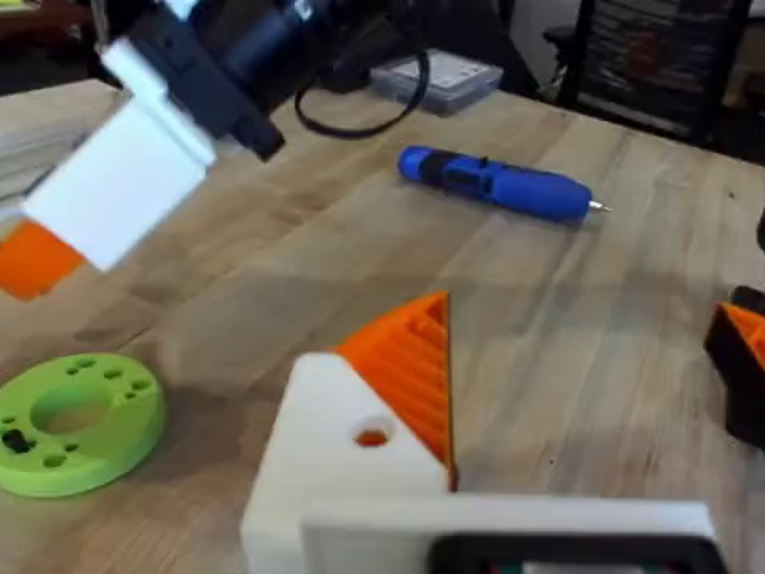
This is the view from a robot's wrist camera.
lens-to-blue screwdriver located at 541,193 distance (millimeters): 590
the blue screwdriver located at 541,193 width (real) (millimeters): 43
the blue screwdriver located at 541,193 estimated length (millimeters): 234
